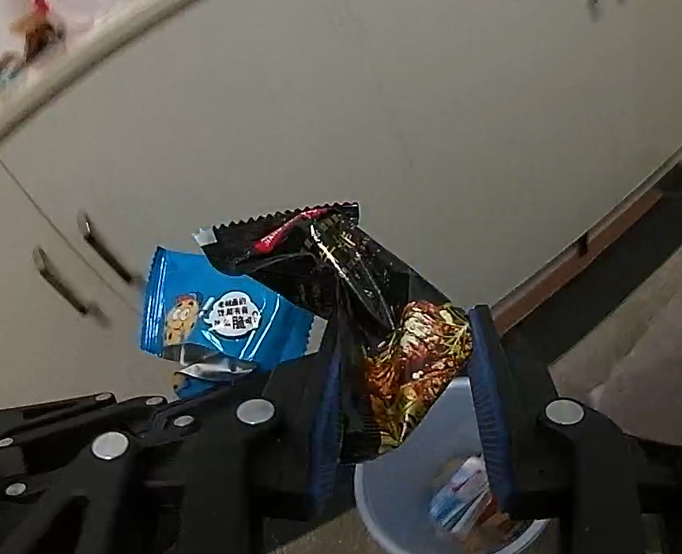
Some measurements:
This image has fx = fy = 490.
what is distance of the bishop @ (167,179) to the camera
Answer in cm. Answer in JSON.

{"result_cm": null}

